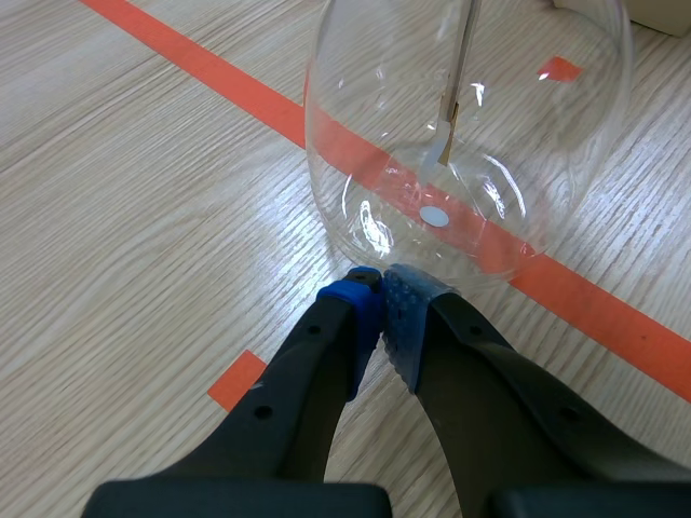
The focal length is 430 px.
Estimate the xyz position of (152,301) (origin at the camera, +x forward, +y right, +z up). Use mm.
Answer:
(162, -75, -13)

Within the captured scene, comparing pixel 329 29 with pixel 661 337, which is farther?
pixel 329 29

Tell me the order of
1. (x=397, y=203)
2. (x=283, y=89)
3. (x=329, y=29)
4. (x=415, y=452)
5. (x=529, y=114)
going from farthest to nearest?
(x=329, y=29)
(x=283, y=89)
(x=529, y=114)
(x=397, y=203)
(x=415, y=452)

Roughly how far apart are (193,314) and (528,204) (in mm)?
139

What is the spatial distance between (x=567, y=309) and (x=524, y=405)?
0.10m

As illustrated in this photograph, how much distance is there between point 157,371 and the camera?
14.8 centimetres

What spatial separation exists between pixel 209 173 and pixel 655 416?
0.19m

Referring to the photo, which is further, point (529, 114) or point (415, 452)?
point (529, 114)

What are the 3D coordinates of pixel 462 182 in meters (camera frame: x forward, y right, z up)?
(0.180, 0.048, 0.036)

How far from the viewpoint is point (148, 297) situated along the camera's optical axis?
6.42 inches

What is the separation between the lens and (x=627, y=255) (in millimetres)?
158

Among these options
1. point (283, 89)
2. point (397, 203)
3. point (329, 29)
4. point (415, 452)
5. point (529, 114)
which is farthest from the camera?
point (329, 29)

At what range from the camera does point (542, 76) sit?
0.21 meters

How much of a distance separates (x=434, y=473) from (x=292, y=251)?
0.09m

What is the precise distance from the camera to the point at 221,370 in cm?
14.7

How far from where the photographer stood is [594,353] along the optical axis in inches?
5.54

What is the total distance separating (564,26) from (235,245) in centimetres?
21.0

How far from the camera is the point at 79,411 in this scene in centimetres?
14.3

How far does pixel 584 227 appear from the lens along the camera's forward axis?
0.17 m

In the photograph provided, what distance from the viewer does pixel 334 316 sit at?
9.7 cm

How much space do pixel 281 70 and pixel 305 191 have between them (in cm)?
8.6

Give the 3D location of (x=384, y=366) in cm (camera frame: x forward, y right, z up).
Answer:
(14.4, 1.2, -3.3)

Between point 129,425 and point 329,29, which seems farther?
point 329,29
